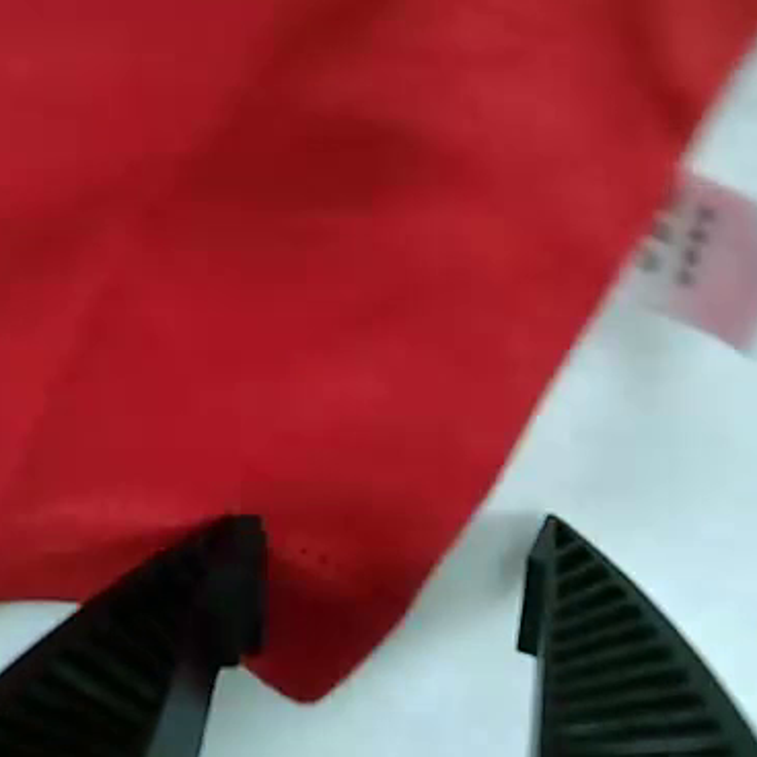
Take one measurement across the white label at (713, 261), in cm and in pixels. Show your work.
Physical span ≈ 1.6 cm
Edge pixels: (685, 322), (745, 196)
Span in pixels = √((745 − 685)² + (322 − 196)²) = 140 px
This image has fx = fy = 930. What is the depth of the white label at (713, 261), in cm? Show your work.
Depth = focal length × physical span / span in pixels = 930 × 1.6 / 140 = 10.6 cm
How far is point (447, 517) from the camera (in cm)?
12.7
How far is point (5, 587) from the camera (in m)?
0.13
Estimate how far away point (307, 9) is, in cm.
10.0
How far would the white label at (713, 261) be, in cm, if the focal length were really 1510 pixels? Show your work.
Depth = focal length × physical span / span in pixels = 1510 × 1.6 / 140 = 17.3 cm
